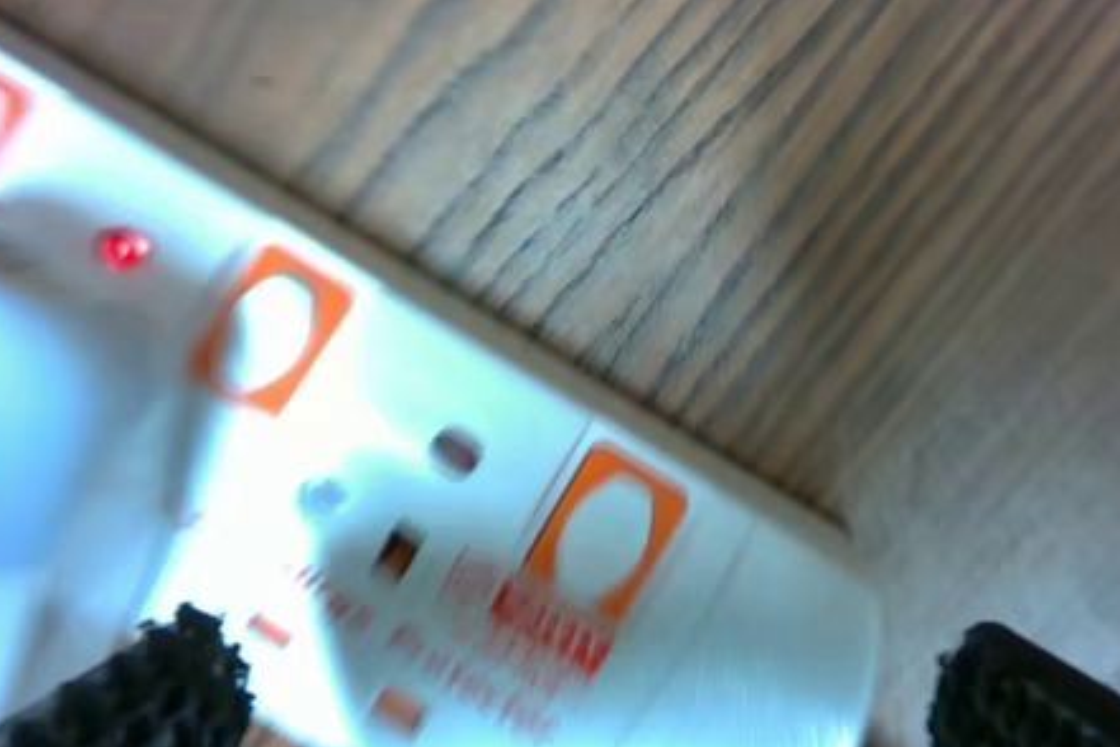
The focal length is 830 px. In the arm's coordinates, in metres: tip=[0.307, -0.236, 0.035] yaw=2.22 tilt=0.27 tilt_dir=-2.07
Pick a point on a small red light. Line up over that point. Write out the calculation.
Small red light: pixel (120, 242)
Going straight down, the gripper lands at: (621, 602)
Gap right in the picture ≈ -0.069 m
Gap up in the picture ≈ 0.048 m
Picture right, in the arm's axes = (cos(yaw), sin(yaw)) = (cos(2.22), sin(2.22)) = (-0.605, 0.797)
Picture up, in the arm's axes = (-sin(yaw), cos(yaw)) = (-0.797, -0.605)
Move = gap right × picture right + gap up × picture up = -0.069 × (-0.605, 0.797) + 0.048 × (-0.797, -0.605) = (0.003, -0.084) m
Target = tip + move = (0.307, -0.236) + (0.003, -0.084) = (0.310, -0.320) m
Distance to move = √(0.003² + (-0.084)²) = 0.084 m
Lined up before moving (within 0.02 m)? 0.084 ≥ 0.02, so no
